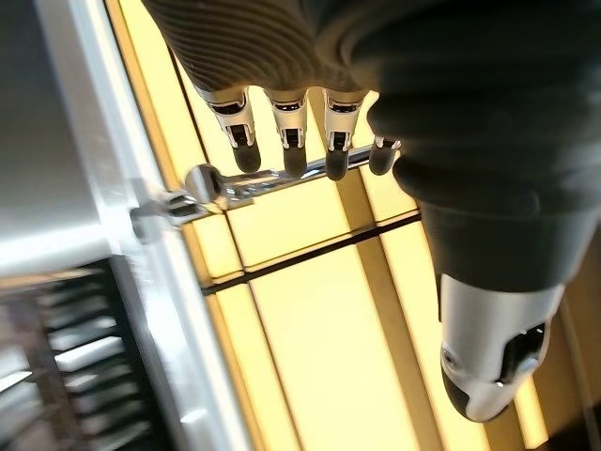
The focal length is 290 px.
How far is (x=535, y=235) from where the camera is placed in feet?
0.16

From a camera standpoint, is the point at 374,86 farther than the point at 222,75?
No

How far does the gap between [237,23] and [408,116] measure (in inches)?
1.84

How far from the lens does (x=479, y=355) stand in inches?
2.84

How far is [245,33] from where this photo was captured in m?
0.07

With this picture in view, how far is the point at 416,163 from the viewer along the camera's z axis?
6.4cm

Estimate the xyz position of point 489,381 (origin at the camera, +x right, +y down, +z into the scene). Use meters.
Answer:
(0.049, 0.037, 0.079)

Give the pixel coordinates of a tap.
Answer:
(216, 183)

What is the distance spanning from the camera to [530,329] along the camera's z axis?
0.06 meters

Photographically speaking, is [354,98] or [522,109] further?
[354,98]

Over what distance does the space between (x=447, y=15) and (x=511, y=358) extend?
2.85 inches

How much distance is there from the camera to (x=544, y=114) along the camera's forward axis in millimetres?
44

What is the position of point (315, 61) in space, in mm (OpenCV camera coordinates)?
(2, -48, 78)

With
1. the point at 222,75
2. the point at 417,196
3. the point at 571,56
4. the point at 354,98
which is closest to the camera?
the point at 571,56

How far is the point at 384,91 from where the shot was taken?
0.208ft

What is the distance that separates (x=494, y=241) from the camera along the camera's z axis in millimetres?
51

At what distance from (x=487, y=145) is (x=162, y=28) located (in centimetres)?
8.2

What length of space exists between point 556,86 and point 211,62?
0.266 ft
